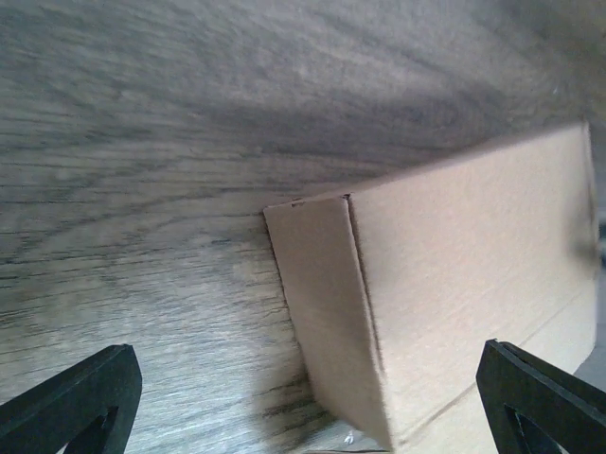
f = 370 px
Depth estimate for the box at (421, 264), please. Tell me briefly.
The camera sees the box at (421, 264) at a depth of 5.1 inches.
Would the tool's pointing direction hit within 0.8 inches of the box at (421, 264)? Reply YES or NO.
NO
